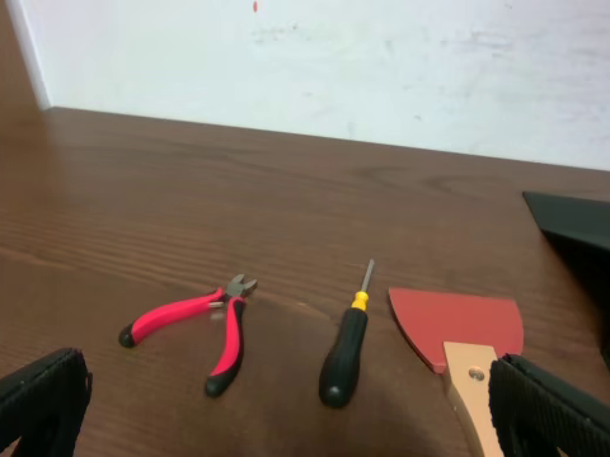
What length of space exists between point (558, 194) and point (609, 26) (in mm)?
192

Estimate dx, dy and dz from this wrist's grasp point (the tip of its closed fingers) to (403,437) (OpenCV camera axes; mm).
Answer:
(62, 89, 148)

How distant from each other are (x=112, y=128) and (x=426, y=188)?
0.458 meters

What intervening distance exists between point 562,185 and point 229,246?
0.410 metres

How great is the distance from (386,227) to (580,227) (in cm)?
20.3

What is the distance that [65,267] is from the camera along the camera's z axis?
35.3 cm

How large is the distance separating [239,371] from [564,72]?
507mm

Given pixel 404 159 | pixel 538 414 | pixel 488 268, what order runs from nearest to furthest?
pixel 538 414
pixel 488 268
pixel 404 159

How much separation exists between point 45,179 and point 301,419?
1.380 ft

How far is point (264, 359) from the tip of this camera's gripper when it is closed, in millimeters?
199

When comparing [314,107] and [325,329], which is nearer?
[325,329]

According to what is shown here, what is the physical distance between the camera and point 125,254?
1.218 feet

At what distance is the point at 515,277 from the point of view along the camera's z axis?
37.0cm

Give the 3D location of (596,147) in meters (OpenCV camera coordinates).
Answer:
(0.377, -0.104, 0.542)

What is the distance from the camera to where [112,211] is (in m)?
0.428

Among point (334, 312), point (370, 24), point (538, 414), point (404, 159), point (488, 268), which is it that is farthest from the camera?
point (404, 159)

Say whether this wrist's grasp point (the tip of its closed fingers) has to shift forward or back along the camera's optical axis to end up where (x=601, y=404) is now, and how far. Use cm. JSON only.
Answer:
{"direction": "back", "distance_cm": 2.4}

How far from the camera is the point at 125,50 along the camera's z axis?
1.943 feet

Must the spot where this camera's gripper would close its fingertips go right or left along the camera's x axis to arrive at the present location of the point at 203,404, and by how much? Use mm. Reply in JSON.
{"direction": "left", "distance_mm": 59}

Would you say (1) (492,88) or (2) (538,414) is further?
(1) (492,88)

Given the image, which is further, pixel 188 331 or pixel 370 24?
pixel 370 24

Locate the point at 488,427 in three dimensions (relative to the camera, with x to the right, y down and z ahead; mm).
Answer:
(105, 114, 237)

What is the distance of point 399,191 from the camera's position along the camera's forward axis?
0.488 meters

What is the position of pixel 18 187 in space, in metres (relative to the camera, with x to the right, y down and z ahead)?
(-0.331, -0.048, 0.461)

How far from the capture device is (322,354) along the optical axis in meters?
0.290

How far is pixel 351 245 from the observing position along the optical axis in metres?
0.398

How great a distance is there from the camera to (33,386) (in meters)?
0.074
